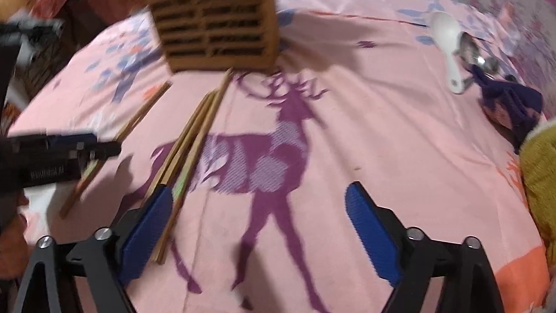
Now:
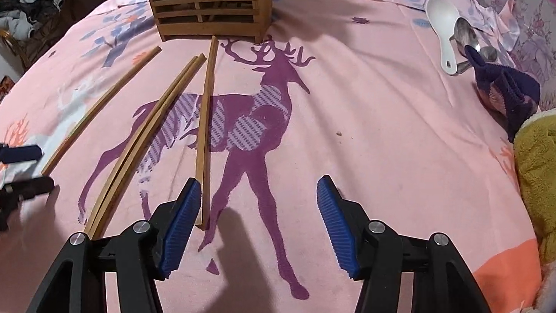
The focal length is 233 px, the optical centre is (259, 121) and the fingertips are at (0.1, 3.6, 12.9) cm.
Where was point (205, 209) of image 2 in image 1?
[235, 251]
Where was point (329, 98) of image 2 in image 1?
[345, 132]
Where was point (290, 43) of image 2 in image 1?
[302, 75]
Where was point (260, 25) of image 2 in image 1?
[269, 58]
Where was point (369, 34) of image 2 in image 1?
[377, 60]
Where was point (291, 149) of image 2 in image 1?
[313, 187]
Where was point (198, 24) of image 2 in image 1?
[207, 58]
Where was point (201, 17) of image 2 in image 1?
[210, 50]
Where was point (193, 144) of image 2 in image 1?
[216, 186]
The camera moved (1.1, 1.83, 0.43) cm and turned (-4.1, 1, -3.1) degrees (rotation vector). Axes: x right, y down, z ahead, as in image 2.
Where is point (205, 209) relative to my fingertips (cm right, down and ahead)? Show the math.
Match in image 1: (235, 251)
Lens distortion: noticeable, but triangulation still works here
Without the rotation = (235, 251) rotated by (4.1, -1, 3.1) degrees = (225, 229)
Shift in x = 225 - 205 = 20 px
Pixels from centre = 225 - 259 = -34 px
Depth = (focal length · move right - pixels from centre · move ahead) / shift = (233 · 1.1 - (-34) · 0.43) / 20 = (256.3 - (-14.62)) / 20 = 270.92 / 20 = 13.5 cm
Right of the camera ≈ -3.4 cm
Down from the camera ≈ 5.5 cm
From the fingertips = (right, down, depth) - fingertips = (-3.4, 5.5, 13.5) - (0.1, 3.6, 12.9) = (-3.5, 1.9, 0.6) cm
Would the fingertips close on that exact spot? no
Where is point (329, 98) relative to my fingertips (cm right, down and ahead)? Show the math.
Match in image 1: (345, 132)
Lens distortion: too large to triangulate
Estimated depth ≈ 17.8 cm
Right of the camera ≈ 5.6 cm
Down from the camera ≈ -1.9 cm
From the fingertips = (right, down, depth) - fingertips = (5.6, -1.9, 17.8) - (0.1, 3.6, 12.9) = (5.5, -5.5, 4.9) cm
Would the fingertips close on that exact spot? no
